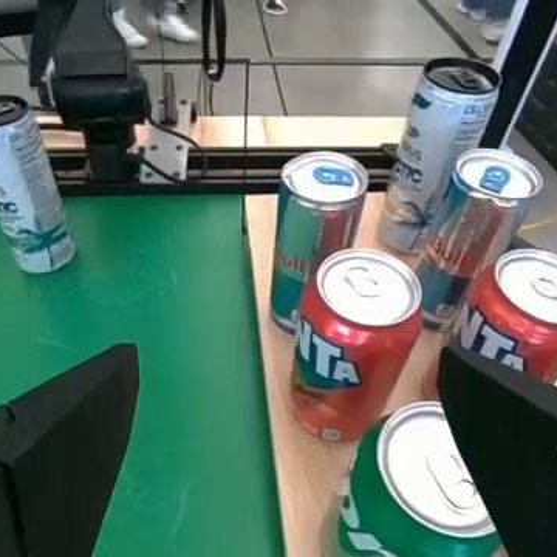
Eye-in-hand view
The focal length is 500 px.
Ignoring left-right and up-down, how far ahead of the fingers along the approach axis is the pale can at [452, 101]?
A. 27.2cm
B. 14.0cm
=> A. 27.2cm
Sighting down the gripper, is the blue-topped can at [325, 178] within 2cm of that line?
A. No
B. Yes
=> A. No
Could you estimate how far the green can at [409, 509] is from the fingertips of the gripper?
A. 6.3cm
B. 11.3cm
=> B. 11.3cm
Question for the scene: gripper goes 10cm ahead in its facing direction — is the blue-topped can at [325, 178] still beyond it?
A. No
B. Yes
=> B. Yes
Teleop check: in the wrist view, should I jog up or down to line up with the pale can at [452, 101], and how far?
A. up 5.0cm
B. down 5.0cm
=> A. up 5.0cm
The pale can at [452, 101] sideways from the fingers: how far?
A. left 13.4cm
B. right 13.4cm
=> B. right 13.4cm
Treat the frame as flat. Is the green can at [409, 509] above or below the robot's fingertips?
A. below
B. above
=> A. below
